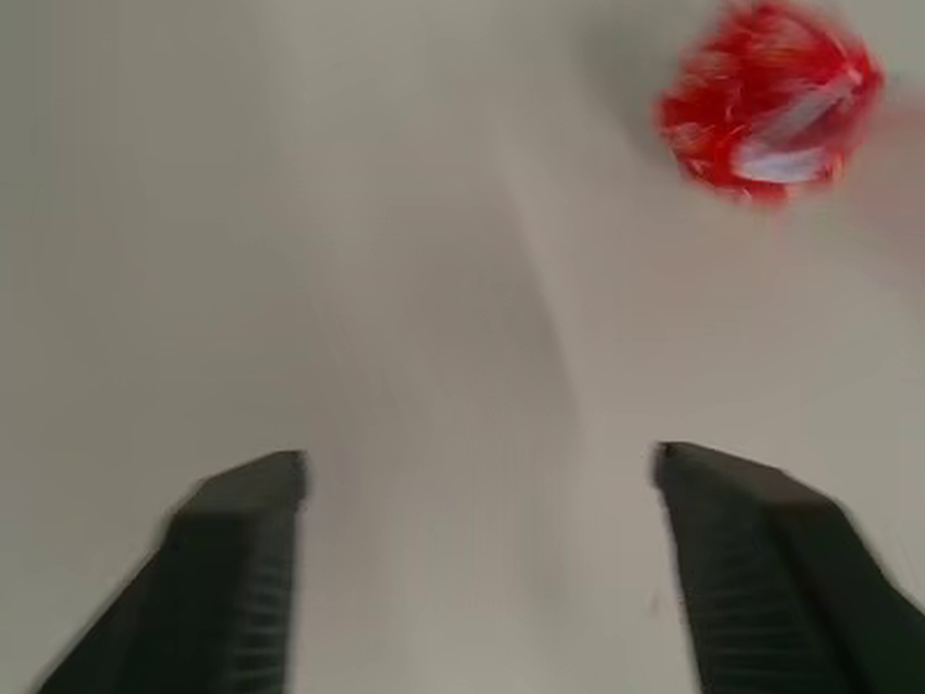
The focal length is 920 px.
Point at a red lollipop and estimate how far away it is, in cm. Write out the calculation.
Position in the image: (766, 96)
Edges: (715, 191), (823, 15)
Size in pixels = sqrt((823 - 715)^2 + (191 - 15)^2) = 206 px
True size ≈ 2.9 cm
Depth = focal length * true size / size in pixels = 920 * 2.9 / 206 = 13.0 cm
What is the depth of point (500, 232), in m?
0.14
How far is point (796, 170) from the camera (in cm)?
13.4
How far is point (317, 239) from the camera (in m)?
0.14
